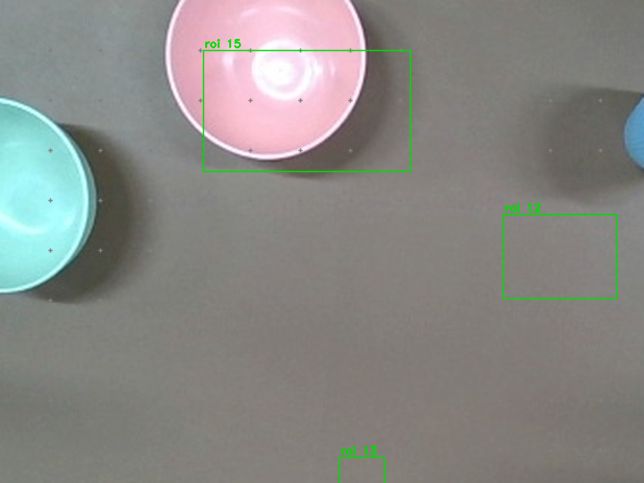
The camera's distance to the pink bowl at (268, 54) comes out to 55.0 cm.
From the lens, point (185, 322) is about 57.7 cm away.
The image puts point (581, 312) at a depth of 53.1 cm.
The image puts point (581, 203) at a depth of 52.8 cm.
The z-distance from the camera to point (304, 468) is 56.8 cm.
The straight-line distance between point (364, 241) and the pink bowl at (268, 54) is 15.0 cm.
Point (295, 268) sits 56.2 cm from the camera.
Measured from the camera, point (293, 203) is 56.0 cm away.
